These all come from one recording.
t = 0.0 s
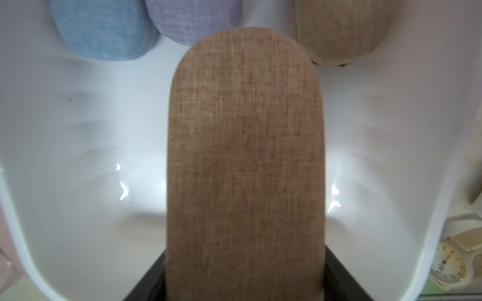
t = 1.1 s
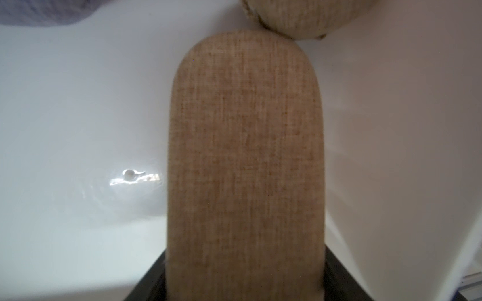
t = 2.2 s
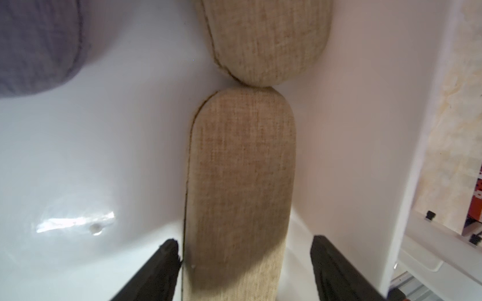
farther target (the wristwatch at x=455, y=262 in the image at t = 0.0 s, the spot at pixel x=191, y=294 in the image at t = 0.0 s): The wristwatch at x=455, y=262 in the image at t = 0.0 s
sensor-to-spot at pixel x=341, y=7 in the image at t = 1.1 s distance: 0.062 m
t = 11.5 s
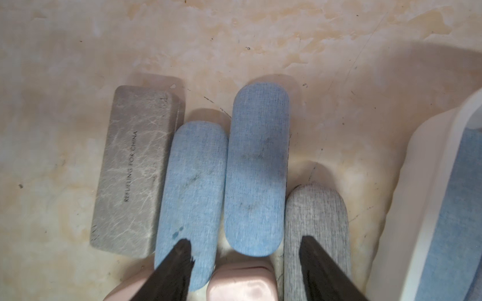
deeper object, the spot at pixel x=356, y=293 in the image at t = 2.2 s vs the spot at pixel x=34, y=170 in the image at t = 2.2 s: The spot at pixel x=34, y=170 in the image at t = 2.2 s
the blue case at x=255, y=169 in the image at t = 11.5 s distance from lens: 0.184 m
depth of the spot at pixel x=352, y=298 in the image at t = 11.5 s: 0.061 m
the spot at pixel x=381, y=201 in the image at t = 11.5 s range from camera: 0.201 m
